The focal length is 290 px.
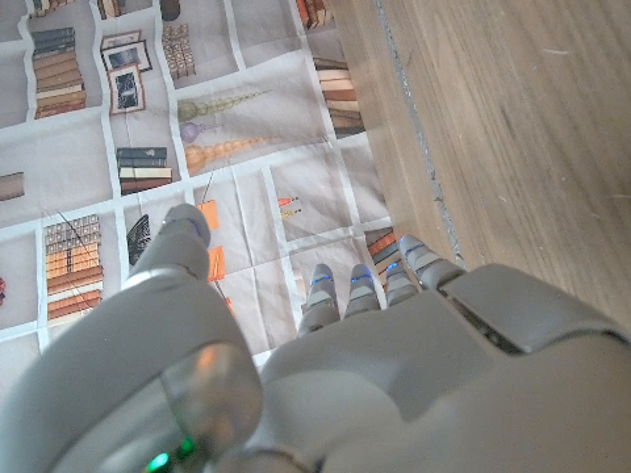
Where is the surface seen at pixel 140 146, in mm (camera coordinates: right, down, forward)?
(-354, -169, 648)

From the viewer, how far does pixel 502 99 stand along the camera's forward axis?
6.75 inches

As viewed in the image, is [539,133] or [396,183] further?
[396,183]

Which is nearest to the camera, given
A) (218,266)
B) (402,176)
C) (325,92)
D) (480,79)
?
(480,79)

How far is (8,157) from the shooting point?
675 mm

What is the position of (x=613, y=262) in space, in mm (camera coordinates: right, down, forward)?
(136, 11, 121)

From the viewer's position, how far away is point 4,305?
23.54 inches

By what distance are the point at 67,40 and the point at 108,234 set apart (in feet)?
1.484

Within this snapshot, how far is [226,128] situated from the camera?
2.091 ft

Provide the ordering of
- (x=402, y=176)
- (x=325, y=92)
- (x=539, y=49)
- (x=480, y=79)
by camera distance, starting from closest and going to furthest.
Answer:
1. (x=539, y=49)
2. (x=480, y=79)
3. (x=402, y=176)
4. (x=325, y=92)

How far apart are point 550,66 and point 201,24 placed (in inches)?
30.58

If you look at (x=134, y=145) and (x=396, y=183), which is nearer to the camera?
(x=396, y=183)

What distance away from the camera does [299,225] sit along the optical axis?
57.6 centimetres

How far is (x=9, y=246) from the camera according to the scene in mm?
627

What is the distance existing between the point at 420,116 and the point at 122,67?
27.62 inches

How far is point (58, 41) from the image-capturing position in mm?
739

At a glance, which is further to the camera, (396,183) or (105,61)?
(105,61)

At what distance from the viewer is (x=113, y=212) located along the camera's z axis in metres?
0.620

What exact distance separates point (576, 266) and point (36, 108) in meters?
0.951

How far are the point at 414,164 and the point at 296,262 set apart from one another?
0.907 feet

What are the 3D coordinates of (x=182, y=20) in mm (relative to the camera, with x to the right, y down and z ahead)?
(-300, -454, 721)

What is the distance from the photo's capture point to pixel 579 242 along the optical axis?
5.39 inches

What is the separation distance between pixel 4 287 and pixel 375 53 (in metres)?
0.755
